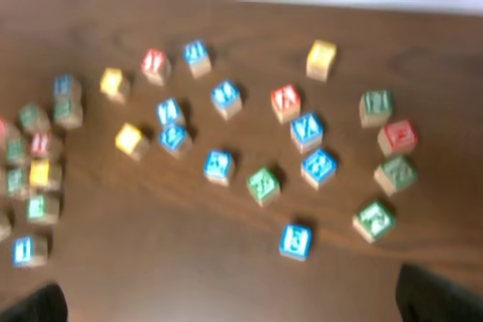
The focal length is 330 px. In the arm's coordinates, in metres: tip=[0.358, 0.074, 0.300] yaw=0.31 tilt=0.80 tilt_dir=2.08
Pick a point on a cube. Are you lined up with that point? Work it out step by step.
Cube: pixel (374, 221)
Going straight down, the gripper lands at: (275, 298)
Gap right in the image: about 0.112 m
Gap up in the image: about 0.080 m
Image right, in the arm's axes = (cos(yaw), sin(yaw)) = (cos(0.31), sin(0.31)) = (0.952, 0.305)
Image up, in the arm's axes = (-sin(yaw), cos(yaw)) = (-0.305, 0.952)
Move = gap right * image right + gap up * image up = 0.112 * (0.952, 0.305) + 0.080 * (-0.305, 0.952) = (0.082, 0.110) m
Target = tip + move = (0.358, 0.074) + (0.082, 0.110) = (0.440, 0.184) m
Distance to move = sqrt(0.082^2 + 0.110^2) = 0.137 m
Lined up (within 0.02 m)? 0.137 >= 0.02, so no
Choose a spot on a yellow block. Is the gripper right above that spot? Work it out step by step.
Yellow block: pixel (322, 53)
Going straight down, the gripper lands at: (275, 298)
Gap right in the image: about 0.078 m
Gap up in the image: about 0.303 m
Image right, in the arm's axes = (cos(yaw), sin(yaw)) = (cos(0.31), sin(0.31)) = (0.952, 0.305)
Image up, in the arm's axes = (-sin(yaw), cos(yaw)) = (-0.305, 0.952)
Move = gap right * image right + gap up * image up = 0.078 * (0.952, 0.305) + 0.303 * (-0.305, 0.952) = (-0.018, 0.312) m
Target = tip + move = (0.358, 0.074) + (-0.018, 0.312) = (0.340, 0.386) m
Distance to move = sqrt((-0.018)^2 + 0.312^2) = 0.313 m
Lined up (within 0.02 m)? 0.313 >= 0.02, so no
